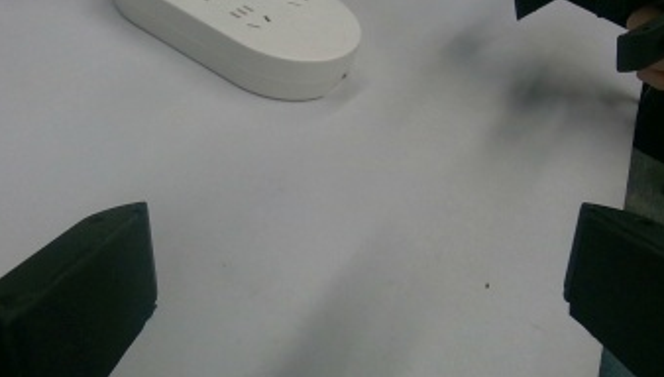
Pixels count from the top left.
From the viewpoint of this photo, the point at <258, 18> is 25.7 centimeters away.
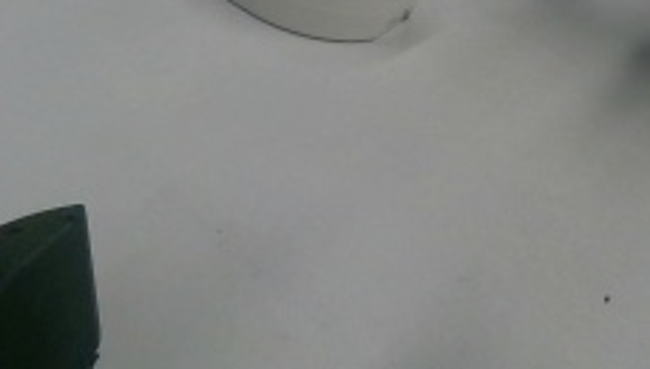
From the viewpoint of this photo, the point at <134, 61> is 23.2 centimeters away.
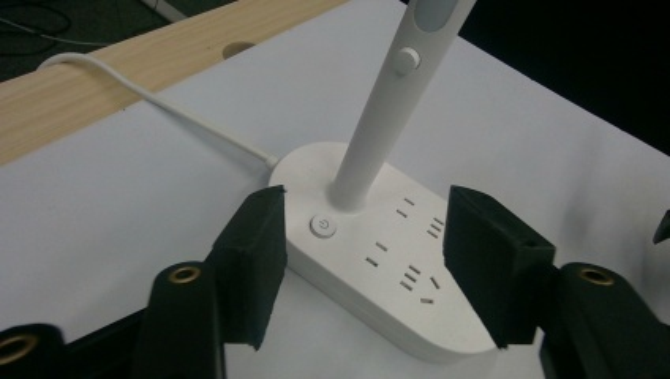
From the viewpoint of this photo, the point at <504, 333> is 7.5 centimeters away.
